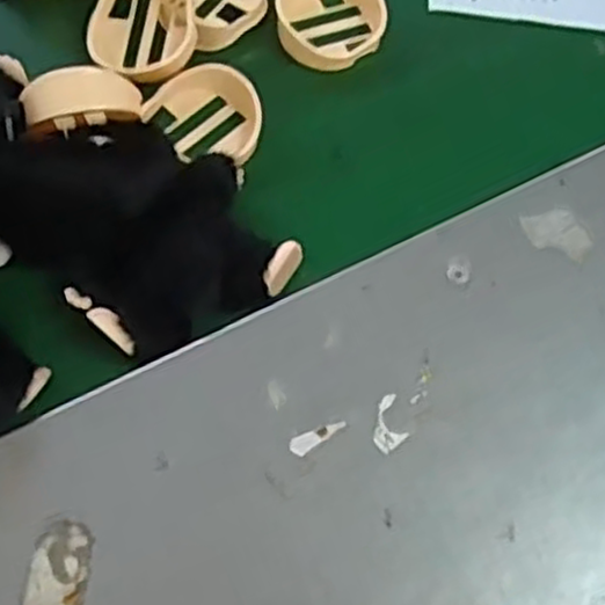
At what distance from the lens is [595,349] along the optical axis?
36.1 centimetres

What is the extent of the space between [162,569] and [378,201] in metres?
0.200

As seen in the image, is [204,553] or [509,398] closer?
[204,553]

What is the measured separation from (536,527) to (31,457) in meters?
0.195

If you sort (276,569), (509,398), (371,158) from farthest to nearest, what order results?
(371,158)
(509,398)
(276,569)

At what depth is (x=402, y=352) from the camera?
358 millimetres

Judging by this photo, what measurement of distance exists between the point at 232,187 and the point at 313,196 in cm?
4.2

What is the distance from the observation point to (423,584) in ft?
1.046

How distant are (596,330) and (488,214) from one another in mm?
68

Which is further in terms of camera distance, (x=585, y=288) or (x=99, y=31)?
(x=99, y=31)

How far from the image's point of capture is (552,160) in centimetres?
43.5

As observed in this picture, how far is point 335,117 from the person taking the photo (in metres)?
0.437

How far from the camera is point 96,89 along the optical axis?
0.385m

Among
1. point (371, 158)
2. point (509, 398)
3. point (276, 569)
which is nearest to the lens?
point (276, 569)

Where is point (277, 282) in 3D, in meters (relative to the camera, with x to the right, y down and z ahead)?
(-0.011, -0.009, 0.377)

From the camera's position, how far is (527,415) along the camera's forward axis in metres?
0.348

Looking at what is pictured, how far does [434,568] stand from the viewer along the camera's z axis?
322 millimetres

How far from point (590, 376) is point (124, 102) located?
0.236 meters

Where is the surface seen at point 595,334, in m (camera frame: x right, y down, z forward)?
(0.122, 0.013, 0.363)

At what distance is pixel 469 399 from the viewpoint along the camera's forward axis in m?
0.350

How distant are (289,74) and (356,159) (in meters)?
0.059

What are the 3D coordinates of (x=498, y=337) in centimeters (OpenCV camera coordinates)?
(8.2, 1.5, 36.2)

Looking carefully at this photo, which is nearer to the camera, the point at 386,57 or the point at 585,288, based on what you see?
the point at 585,288
